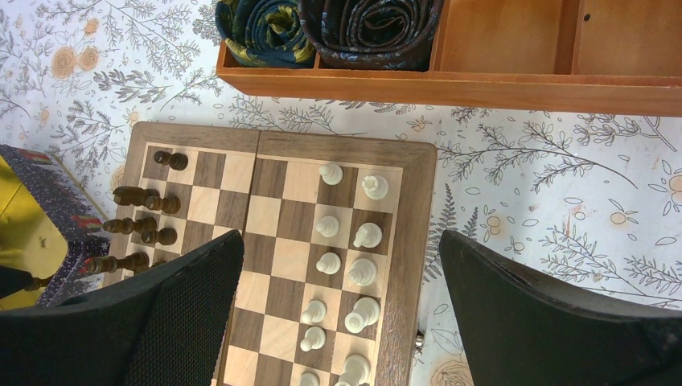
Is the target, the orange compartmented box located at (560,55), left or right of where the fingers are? Right
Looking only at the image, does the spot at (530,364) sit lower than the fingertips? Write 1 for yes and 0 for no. 1
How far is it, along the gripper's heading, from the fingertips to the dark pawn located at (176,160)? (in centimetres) 14 cm
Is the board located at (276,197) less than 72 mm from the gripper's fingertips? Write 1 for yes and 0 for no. 0
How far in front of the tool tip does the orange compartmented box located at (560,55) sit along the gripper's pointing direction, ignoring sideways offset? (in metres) 0.15 m
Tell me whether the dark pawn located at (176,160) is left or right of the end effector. Left
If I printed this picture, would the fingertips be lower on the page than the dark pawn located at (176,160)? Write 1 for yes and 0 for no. 1
